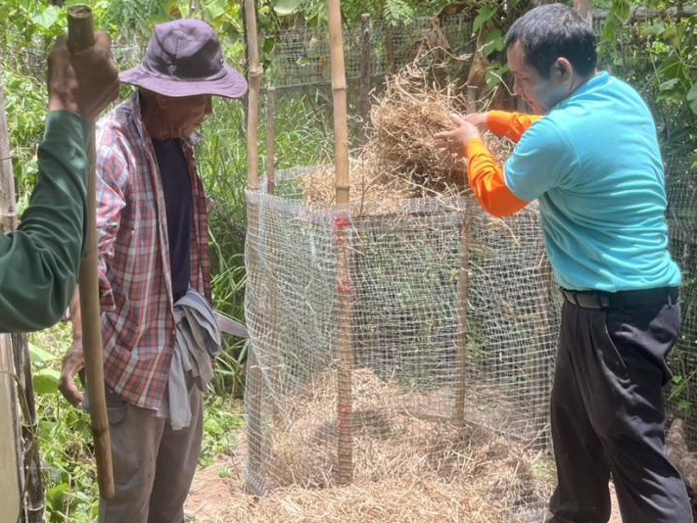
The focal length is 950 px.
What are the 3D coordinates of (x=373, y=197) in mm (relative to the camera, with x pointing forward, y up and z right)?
(4056, 273, 103)

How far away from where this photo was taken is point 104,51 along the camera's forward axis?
1666 mm

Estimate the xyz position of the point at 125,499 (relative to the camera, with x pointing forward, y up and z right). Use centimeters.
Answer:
(313, -78, -73)

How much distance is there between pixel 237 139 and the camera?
6846 millimetres

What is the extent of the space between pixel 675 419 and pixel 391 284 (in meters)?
1.54

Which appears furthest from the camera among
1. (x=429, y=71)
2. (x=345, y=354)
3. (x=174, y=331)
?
(x=429, y=71)

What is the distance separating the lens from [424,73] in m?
4.24

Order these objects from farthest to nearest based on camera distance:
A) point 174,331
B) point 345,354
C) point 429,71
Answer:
point 429,71 > point 345,354 > point 174,331

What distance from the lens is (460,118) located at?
389 centimetres

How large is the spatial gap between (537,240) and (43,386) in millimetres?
2248

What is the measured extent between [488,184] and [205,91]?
1.07 metres

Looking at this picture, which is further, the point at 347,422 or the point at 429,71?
the point at 429,71

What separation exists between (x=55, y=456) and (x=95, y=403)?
2611 mm

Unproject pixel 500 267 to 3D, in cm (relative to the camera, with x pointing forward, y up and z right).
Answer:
(423, -2, 66)

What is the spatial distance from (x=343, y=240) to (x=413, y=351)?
0.74 metres

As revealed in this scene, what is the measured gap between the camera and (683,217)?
14.8 ft

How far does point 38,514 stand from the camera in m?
3.54

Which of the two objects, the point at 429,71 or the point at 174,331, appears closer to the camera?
the point at 174,331

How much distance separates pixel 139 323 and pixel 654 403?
1.76 metres

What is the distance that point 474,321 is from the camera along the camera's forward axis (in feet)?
14.3

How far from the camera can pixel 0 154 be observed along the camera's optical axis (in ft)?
10.9

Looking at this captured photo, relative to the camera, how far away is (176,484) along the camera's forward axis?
345 cm
